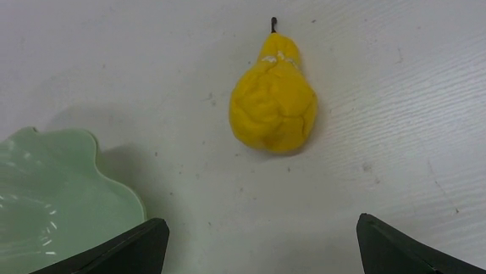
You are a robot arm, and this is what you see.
Question: Give the horizontal offset in the image from the fingertips to the yellow pear.
Answer: right 6 mm

Question: How far in the gripper's pointing direction does the yellow pear lie beyond the fingertips?
Answer: 88 mm

